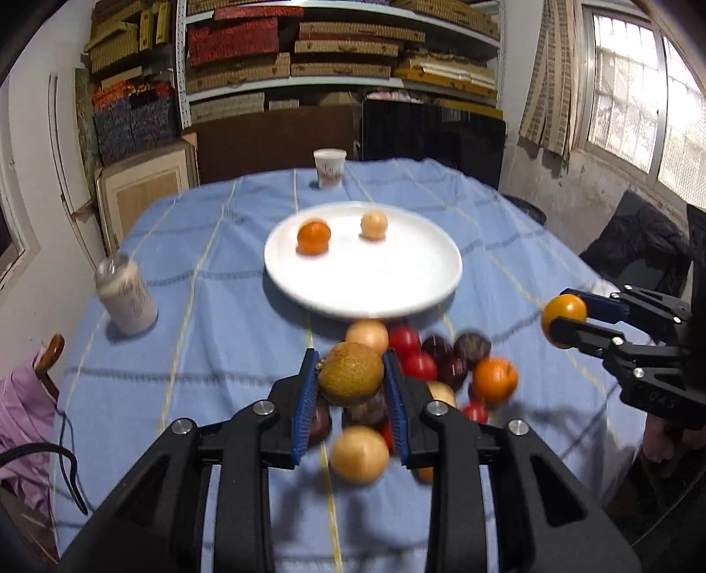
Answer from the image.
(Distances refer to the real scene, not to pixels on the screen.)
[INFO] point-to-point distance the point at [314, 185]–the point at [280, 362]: 0.48 metres.
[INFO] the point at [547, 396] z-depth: 0.21 metres.
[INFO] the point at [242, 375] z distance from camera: 0.23 metres.
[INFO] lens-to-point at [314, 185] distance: 0.61 metres.
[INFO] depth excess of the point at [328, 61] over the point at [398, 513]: 0.87 metres.
